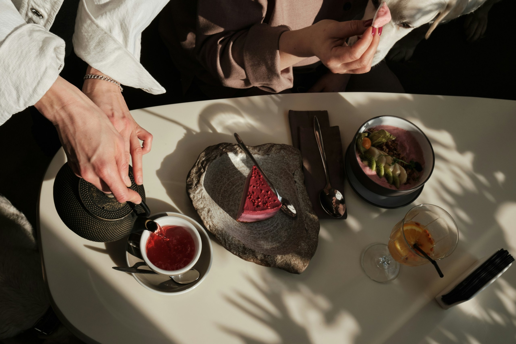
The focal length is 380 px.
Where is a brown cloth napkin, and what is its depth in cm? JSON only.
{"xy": [314, 155], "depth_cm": 71.8}
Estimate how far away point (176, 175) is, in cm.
67.5
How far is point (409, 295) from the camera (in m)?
0.648
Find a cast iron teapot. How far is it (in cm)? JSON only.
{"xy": [98, 209], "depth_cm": 51.8}
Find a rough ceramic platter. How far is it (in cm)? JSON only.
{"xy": [226, 198], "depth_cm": 67.1}
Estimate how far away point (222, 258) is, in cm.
63.5
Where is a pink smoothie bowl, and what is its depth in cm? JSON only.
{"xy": [417, 137], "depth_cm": 70.6}
